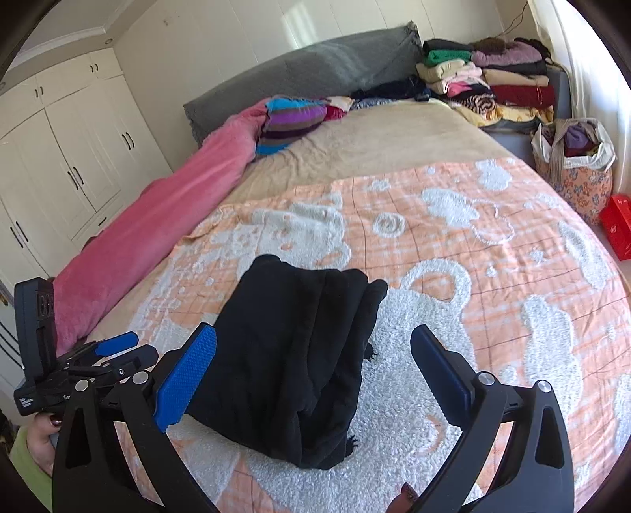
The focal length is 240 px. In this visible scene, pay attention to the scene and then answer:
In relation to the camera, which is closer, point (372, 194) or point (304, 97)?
point (372, 194)

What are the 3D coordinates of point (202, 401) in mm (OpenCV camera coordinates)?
(-113, 144, 197)

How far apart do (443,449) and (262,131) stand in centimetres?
119.9

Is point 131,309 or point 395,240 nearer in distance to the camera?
point 395,240

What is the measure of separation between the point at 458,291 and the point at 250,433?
0.274m

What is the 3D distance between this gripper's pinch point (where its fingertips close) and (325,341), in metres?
0.095

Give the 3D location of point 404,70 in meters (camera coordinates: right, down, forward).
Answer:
(0.655, -1.361, 1.258)

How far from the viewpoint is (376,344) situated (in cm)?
25.4

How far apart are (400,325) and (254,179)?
767 millimetres

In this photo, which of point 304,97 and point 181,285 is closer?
point 181,285

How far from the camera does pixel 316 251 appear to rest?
41.3cm

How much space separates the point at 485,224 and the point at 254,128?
1.085m

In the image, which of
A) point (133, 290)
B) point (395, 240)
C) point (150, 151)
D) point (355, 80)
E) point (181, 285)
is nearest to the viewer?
point (395, 240)

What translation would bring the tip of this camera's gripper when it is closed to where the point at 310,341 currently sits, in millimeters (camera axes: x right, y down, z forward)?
(-4, 40, 91)

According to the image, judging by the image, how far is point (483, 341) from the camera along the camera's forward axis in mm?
200

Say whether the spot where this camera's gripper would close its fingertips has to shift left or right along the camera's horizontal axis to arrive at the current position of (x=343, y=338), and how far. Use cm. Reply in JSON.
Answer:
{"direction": "right", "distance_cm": 2.6}

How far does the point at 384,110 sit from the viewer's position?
3.661 feet

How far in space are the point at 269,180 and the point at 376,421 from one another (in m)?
0.761

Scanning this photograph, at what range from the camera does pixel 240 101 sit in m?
1.635

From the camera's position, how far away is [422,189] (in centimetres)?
44.8

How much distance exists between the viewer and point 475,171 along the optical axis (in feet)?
1.417

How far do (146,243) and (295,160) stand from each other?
0.598m

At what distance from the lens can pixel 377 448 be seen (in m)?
0.165

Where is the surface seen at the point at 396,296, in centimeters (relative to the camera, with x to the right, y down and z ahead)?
(10.5, 4.6, 29.1)

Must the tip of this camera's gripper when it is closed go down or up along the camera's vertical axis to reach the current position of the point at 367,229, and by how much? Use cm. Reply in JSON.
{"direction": "up", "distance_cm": 8.8}

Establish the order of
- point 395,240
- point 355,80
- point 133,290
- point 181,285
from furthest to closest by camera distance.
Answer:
1. point 355,80
2. point 133,290
3. point 181,285
4. point 395,240

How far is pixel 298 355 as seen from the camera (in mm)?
207
